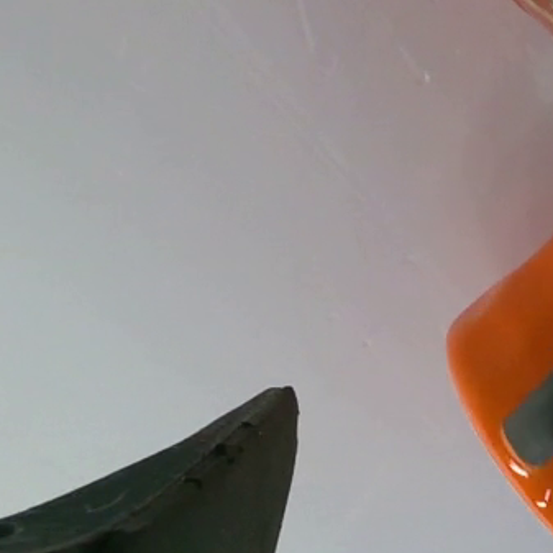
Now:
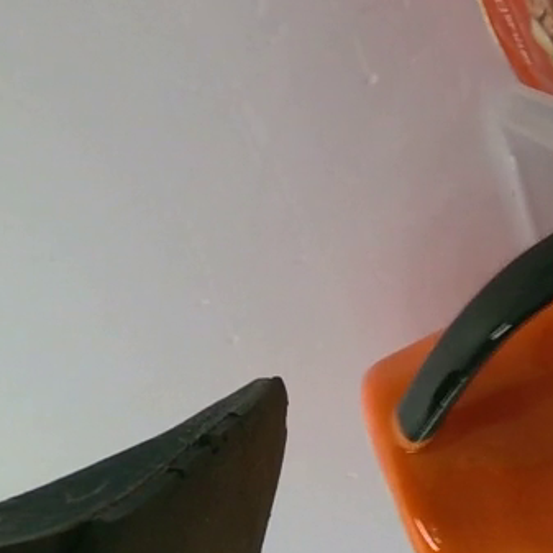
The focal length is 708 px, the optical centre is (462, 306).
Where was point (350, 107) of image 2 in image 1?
[411, 113]
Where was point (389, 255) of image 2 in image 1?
[486, 238]
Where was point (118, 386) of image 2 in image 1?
hidden
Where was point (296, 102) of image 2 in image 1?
[362, 123]
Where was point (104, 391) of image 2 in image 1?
hidden
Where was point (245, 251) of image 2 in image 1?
[355, 267]
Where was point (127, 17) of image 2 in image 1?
[204, 95]
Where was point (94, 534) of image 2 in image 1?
on the gripper
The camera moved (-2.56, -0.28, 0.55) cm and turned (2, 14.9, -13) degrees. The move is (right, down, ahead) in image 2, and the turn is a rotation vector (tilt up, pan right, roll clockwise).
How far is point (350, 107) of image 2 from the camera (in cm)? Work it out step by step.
Same point in image 1: (411, 113)
Lens distortion: small
With the camera's turn undone = (411, 113) rotated by (-2, -14.9, 13) degrees = (266, 103)
Parallax in x = 266 − 350 = -84 px
Pixels from centre = 266 − 462 = -196 px
Depth = (focal length × move right − pixels from centre × move ahead) / parallax = (708 × (-2.56) − (-196) × 0.55) / (-84) = (-1812.48 − (-107.8)) / (-84) = -1704.68 / (-84) = 20.3 cm
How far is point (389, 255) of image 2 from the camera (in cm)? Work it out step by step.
Same point in image 1: (486, 238)
Lens distortion: small
With the camera's turn undone = (486, 238) rotated by (-2, -14.9, 13) degrees = (313, 248)
Parallax in x = 313 − 389 = -76 px
Pixels from centre = 313 − 462 = -149 px
Depth = (focal length × move right − pixels from centre × move ahead) / parallax = (708 × (-2.56) − (-149) × 0.55) / (-76) = (-1812.48 − (-81.95)) / (-76) = -1730.53 / (-76) = 22.8 cm
